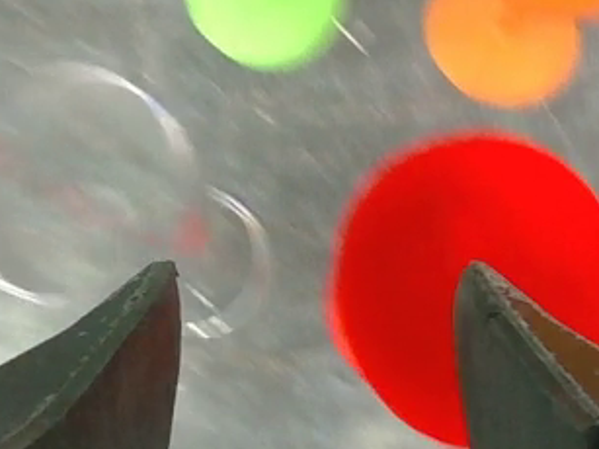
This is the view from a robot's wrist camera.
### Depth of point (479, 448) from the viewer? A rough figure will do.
It's about 13 cm away.

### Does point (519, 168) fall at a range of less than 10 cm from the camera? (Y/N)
N

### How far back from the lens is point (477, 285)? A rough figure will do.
The camera is 13 cm from point (477, 285).

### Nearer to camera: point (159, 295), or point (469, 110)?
It looks like point (159, 295) is nearer.

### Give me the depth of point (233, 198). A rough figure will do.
I'd say 40 cm.

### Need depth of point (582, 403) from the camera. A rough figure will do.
The depth is 8 cm.

